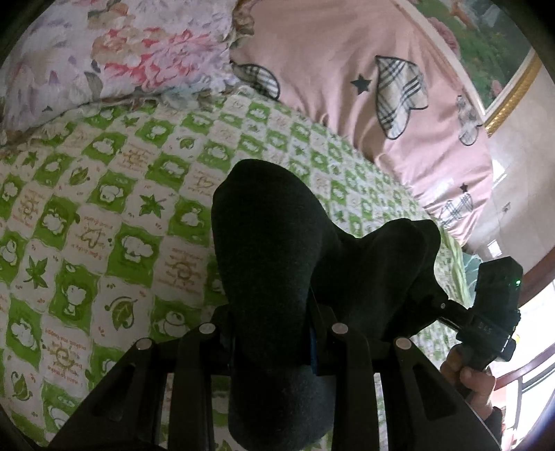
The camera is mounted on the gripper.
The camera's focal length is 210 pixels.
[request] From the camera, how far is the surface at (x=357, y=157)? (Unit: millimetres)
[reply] It's roughly 433 millimetres from the lens.
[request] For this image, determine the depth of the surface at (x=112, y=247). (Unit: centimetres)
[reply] Depth: 12.9 centimetres.
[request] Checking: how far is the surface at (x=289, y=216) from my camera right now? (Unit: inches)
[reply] That's 4.1 inches.
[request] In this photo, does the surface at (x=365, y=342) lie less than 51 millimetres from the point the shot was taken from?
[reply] no
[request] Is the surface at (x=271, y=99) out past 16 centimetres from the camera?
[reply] yes
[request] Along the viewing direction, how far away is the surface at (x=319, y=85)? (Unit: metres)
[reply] I'd estimate 0.336 metres.
